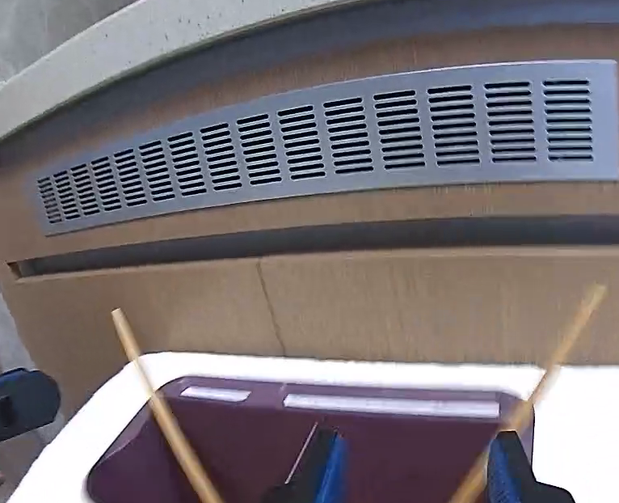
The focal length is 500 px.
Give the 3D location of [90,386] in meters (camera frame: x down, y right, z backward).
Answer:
(0.182, -0.326, -0.658)

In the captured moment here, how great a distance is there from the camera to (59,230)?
1.769 feet

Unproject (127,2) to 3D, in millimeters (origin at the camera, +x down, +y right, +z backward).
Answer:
(-517, -400, -898)

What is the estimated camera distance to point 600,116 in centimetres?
26.7

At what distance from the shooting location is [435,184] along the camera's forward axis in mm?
335

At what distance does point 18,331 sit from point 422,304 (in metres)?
0.649

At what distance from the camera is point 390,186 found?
1.147 ft

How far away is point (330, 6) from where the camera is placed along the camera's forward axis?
0.980ft

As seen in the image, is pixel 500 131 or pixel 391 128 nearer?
pixel 500 131

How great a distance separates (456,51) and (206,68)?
19.3 centimetres

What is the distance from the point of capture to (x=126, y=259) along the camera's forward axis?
517mm

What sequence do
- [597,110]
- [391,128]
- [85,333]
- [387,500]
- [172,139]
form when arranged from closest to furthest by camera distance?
[387,500]
[597,110]
[391,128]
[172,139]
[85,333]

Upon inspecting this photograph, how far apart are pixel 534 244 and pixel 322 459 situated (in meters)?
0.279

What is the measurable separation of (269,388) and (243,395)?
1.4cm

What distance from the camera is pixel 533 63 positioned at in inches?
10.77

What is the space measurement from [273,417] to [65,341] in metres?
0.531

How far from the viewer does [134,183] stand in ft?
1.493

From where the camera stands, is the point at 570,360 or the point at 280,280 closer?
the point at 570,360

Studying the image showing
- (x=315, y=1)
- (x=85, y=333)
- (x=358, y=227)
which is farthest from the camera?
(x=85, y=333)

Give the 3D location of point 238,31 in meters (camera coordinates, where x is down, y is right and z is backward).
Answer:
(-0.156, -0.056, -0.330)

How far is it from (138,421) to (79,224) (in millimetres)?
348

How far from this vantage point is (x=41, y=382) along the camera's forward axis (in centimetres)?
15.2

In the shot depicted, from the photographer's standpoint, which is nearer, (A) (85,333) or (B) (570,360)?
(B) (570,360)
